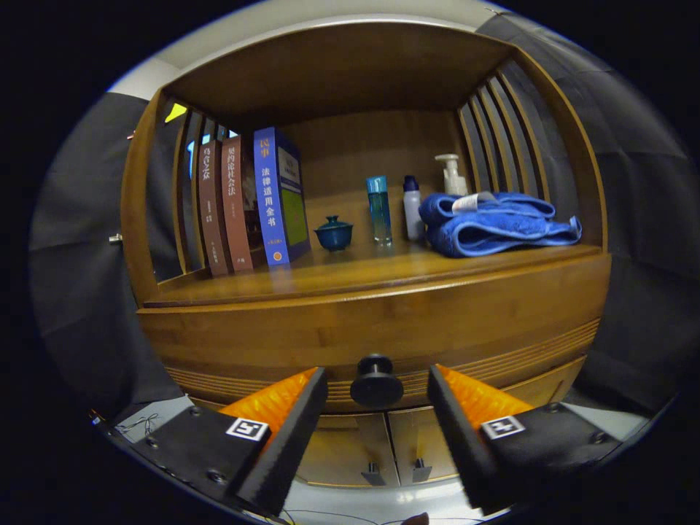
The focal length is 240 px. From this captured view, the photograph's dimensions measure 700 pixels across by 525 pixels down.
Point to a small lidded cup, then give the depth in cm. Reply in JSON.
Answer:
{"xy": [335, 233], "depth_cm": 40.9}

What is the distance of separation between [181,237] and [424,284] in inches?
13.18

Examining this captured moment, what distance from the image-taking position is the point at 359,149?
0.486 m

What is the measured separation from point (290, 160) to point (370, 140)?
0.193 m

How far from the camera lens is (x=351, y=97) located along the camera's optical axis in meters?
0.389

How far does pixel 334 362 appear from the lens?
0.178 metres

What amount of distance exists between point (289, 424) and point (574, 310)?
268 millimetres

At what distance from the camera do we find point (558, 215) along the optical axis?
580 millimetres

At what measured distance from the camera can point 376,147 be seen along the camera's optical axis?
0.482 m

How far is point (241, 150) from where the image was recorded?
1.096 feet

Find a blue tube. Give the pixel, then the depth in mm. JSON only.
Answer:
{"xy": [378, 208], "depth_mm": 416}

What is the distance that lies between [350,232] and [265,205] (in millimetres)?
159

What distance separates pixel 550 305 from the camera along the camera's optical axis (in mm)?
158

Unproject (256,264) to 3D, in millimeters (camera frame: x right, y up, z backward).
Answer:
(-157, -2, -380)

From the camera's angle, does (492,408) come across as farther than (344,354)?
No

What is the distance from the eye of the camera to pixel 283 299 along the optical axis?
7.22 inches

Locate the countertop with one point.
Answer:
(356, 270)

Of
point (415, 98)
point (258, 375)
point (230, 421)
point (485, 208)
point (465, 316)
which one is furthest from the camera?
point (415, 98)

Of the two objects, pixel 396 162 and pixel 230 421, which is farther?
pixel 396 162

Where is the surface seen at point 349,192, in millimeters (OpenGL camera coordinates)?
(-4, 176, -506)

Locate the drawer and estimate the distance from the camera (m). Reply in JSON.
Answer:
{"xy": [372, 332], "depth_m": 0.172}

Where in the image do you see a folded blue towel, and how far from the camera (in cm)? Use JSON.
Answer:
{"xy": [496, 225], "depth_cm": 20.2}

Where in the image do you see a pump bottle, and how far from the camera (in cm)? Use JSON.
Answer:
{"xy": [450, 173], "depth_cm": 39.6}
